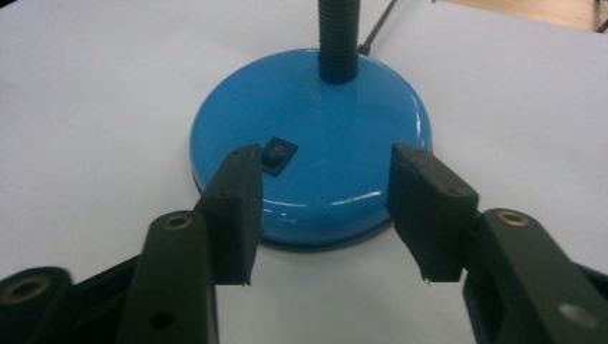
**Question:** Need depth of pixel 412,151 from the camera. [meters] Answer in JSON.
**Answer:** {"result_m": 0.097}

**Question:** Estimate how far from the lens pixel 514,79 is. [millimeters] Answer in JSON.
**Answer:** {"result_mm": 216}

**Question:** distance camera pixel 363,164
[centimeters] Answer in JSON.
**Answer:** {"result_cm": 15.4}

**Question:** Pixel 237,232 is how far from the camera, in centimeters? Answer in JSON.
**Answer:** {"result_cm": 7.7}

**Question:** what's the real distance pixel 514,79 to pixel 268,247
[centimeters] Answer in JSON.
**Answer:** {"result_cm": 20.2}

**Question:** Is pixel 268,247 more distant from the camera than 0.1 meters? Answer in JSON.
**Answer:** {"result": true}

